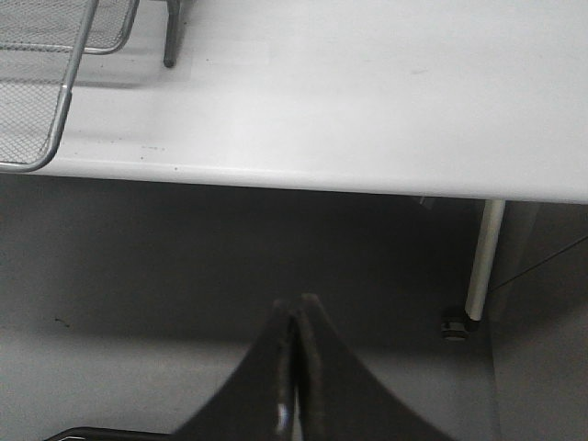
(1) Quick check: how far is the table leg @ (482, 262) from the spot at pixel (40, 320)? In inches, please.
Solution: 38.9 in
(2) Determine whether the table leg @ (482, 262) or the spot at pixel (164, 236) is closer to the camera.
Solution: the table leg @ (482, 262)
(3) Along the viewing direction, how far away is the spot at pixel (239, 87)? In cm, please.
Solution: 43.2 cm
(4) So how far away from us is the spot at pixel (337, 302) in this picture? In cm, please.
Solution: 106.4 cm
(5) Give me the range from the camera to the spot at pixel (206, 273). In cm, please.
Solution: 108.9 cm
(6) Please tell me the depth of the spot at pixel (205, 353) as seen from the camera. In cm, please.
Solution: 102.4 cm
